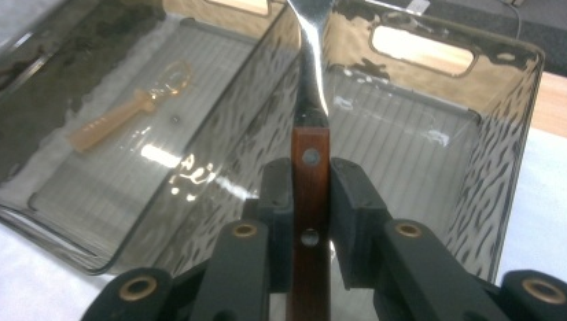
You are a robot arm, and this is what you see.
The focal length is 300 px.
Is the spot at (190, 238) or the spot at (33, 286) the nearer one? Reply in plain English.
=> Pretty sure it's the spot at (190, 238).
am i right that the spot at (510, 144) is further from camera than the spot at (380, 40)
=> no
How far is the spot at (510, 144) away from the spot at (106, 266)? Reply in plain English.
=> Estimated: 24.7 centimeters.
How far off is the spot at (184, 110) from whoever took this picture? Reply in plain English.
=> It's 28.9 centimeters away.
